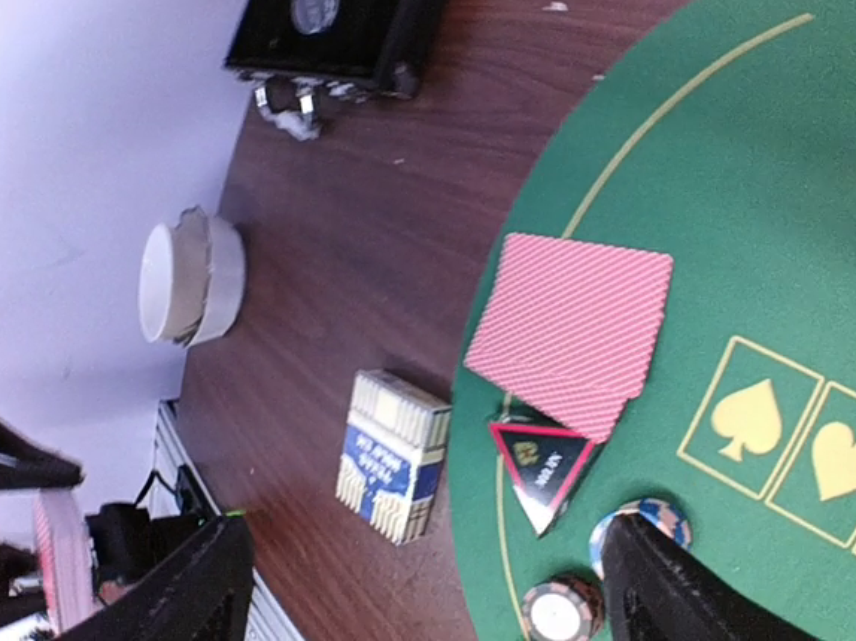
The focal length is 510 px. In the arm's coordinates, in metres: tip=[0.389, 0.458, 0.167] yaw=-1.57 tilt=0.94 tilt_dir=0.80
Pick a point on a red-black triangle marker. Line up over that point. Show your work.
Red-black triangle marker: pixel (548, 458)
Spot straight below the gripper: (664, 446)
Error right in the picture ≈ -0.052 m
Error up in the picture ≈ -0.006 m
Picture right, in the arm's axes = (cos(yaw), sin(yaw)) = (cos(-1.57), sin(-1.57)) = (0.001, -1.000)
Picture up, in the arm's axes = (-sin(yaw), cos(yaw)) = (1.000, 0.001)
Move = error right × picture right + error up × picture up = -0.052 × (0.001, -1.000) + (-0.006) × (1.000, 0.001) = (-0.006, 0.052) m
Goal = tip + move = (0.389, 0.458) + (-0.006, 0.052) = (0.383, 0.510) m
Length of the move = √((-0.006)² + 0.052²) = 0.052 m
Lined up before the move (within 0.02 m)? 0.052 ≥ 0.02, so no
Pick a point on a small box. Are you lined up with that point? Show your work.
Small box: pixel (398, 425)
Spot straight below the gripper: (664, 446)
Error right in the picture ≈ -0.144 m
Error up in the picture ≈ 0.006 m
Picture right, in the arm's axes = (cos(yaw), sin(yaw)) = (cos(-1.57), sin(-1.57)) = (0.001, -1.000)
Picture up, in the arm's axes = (-sin(yaw), cos(yaw)) = (1.000, 0.001)
Move = error right × picture right + error up × picture up = -0.144 × (0.001, -1.000) + 0.006 × (1.000, 0.001) = (0.006, 0.144) m
Goal = tip + move = (0.389, 0.458) + (0.006, 0.144) = (0.395, 0.602) m
Length of the move = √(0.006² + 0.144²) = 0.144 m
Lined up (within 0.02 m)? 0.144 ≥ 0.02, so no
